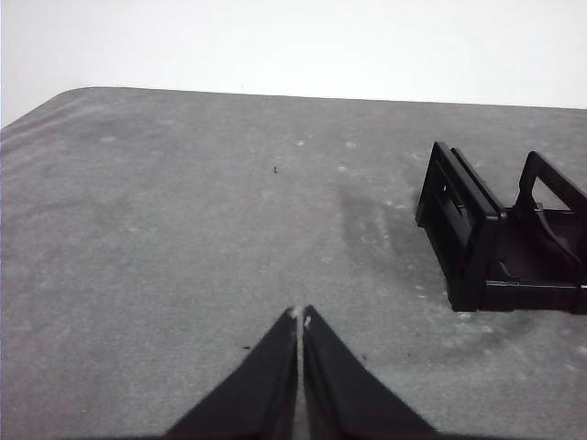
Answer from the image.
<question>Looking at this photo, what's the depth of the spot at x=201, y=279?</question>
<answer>308 millimeters</answer>
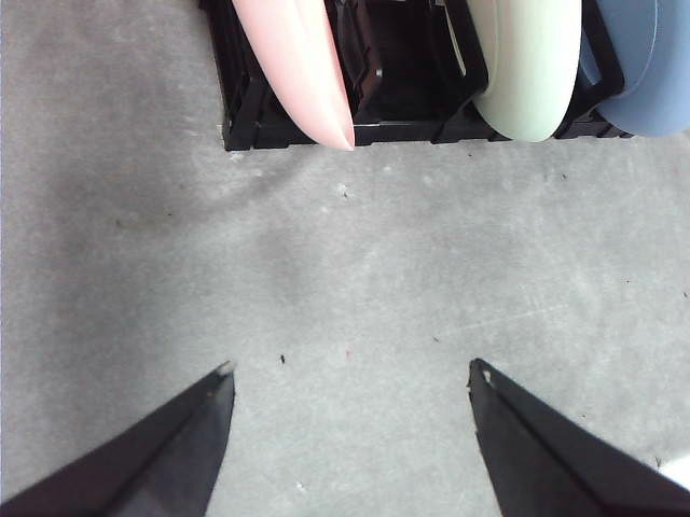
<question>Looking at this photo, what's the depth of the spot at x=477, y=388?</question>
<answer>114 millimeters</answer>
